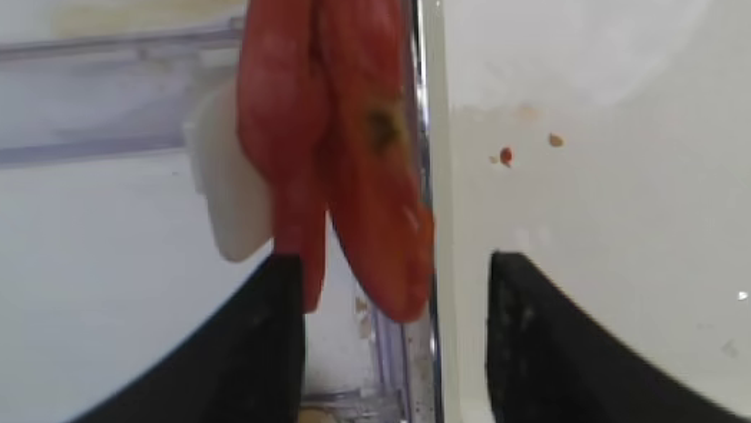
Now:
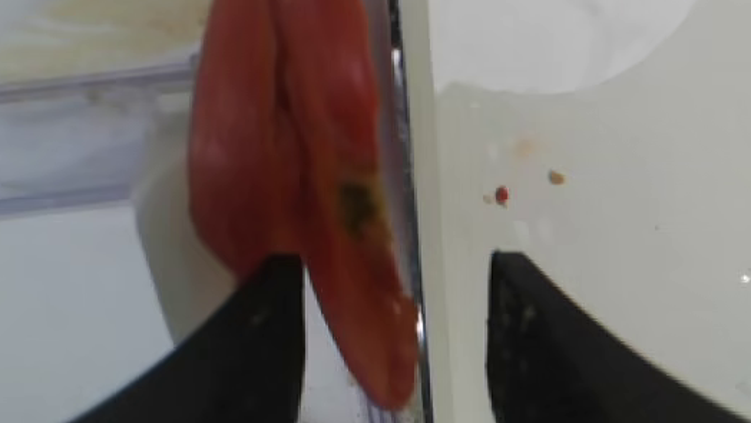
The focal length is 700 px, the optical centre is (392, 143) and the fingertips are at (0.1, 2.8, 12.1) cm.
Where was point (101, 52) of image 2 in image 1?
[149, 15]
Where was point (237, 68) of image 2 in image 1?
[280, 10]
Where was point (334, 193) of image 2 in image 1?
[361, 120]
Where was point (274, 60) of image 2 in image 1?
[309, 11]
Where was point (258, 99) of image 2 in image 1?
[297, 36]
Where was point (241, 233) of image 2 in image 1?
[280, 152]
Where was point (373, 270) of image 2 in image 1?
[395, 187]
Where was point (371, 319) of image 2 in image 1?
[392, 232]
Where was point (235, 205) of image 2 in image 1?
[276, 128]
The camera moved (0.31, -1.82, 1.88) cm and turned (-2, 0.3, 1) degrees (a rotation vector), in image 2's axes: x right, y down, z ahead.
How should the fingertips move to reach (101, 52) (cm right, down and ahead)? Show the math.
In image 1: (149, 15)
Lens distortion: small
Corrected for the turn = (149, 15) rotated by (2, -0.3, -1) degrees = (141, -6)
Parallax in y = -6 - 52 = -58 px
Pixels from centre = -6 - 143 = -149 px
Depth = (focal length · move down - pixels from centre · move ahead) / parallax = (700 · (-1.82) - (-149) · 1.88) / (-58) = (-1274 - (-280.12)) / (-58) = -993.88 / (-58) = 17.1 cm
Right of the camera = (x - centre x) · depth / focal length = (101 - 392) · 17.1 / 700 = -7.1 cm
Down from the camera = (y - centre y) · depth / focal length = (52 - 143) · 17.1 / 700 = -2.2 cm
Offset = (right, down, depth) - fingertips = (-7.1, -2.2, 17.1) - (0.1, 2.8, 12.1) = (-7.2, -5.0, 5.0) cm
Between the fingers? no
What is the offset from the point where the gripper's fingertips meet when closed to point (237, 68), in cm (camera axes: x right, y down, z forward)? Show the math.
In image 1: (280, 10)
Lens distortion: small
Corrected for the turn = (280, 10) rotated by (2, -0.3, -1) degrees = (273, -14)
Parallax in y = -14 - 68 = -82 px
Pixels from centre = -14 - 143 = -157 px
Depth = (focal length · move down - pixels from centre · move ahead) / parallax = (700 · (-1.82) - (-157) · 1.88) / (-82) = (-1274 - (-295.16)) / (-82) = -978.84 / (-82) = 11.9 cm
Right of the camera = (x - centre x) · depth / focal length = (237 - 392) · 11.9 / 700 = -2.6 cm
Down from the camera = (y - centre y) · depth / focal length = (68 - 143) · 11.9 / 700 = -1.3 cm
Offset = (right, down, depth) - fingertips = (-2.6, -1.3, 11.9) - (0.1, 2.8, 12.1) = (-2.7, -4.1, -0.2) cm
Between the fingers? no
